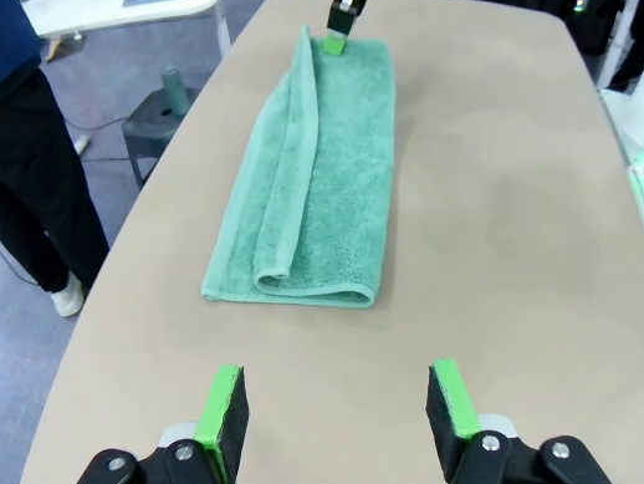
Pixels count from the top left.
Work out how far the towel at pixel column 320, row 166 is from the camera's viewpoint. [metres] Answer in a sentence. That's 0.500 metres.
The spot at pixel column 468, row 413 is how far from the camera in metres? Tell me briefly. Estimated at 0.106 metres.
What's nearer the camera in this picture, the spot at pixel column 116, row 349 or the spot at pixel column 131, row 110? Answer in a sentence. The spot at pixel column 116, row 349 is the nearer one.
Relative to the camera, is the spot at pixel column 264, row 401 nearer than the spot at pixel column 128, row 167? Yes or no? Yes
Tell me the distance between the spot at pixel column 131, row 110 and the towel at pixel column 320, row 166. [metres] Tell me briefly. About 2.005 metres apart.
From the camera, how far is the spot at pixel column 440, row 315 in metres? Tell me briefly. About 0.390 metres from the camera.
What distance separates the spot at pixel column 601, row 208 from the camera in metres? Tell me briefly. Around 0.454 metres.
